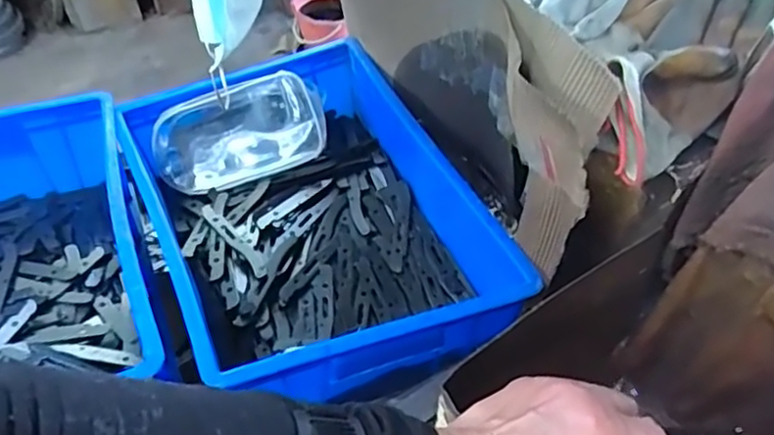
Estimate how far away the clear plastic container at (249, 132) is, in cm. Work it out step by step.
Endpoints: (155, 163), (323, 109)
Real size ≈ 21.2 cm
Apparent size = √((323 − 155)² + (163 − 109)²) = 176 px
Focal length ≈ 650 px
Distance from the camera = focal length × real size / apparent size = 650 × 21.2 / 176 = 78.3 cm
